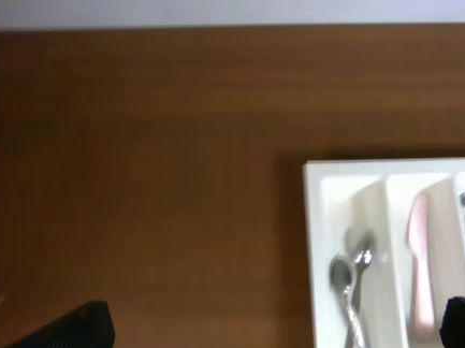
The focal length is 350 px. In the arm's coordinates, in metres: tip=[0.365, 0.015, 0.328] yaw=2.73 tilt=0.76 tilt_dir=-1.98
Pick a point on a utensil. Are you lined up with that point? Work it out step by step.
Utensil: at (342, 266)
Spot straight below the gripper: (280, 306)
Offset right in the image: about 0.075 m
Offset up in the image: about 0.047 m
Image right, in the arm's axes = (cos(yaw), sin(yaw)) = (cos(2.73), sin(2.73)) = (-0.916, 0.400)
Image up, in the arm's axes = (-sin(yaw), cos(yaw)) = (-0.400, -0.916)
Move = offset right * image right + offset up * image up = 0.075 * (-0.916, 0.400) + 0.047 * (-0.400, -0.916) = (-0.087, -0.013) m
Goal = tip + move = (0.365, 0.015) + (-0.087, -0.013) = (0.278, 0.002) m
Length of the move = sqrt((-0.087)^2 + (-0.013)^2) = 0.088 m
Lined up (within 0.02 m)? 0.088 >= 0.02, so no
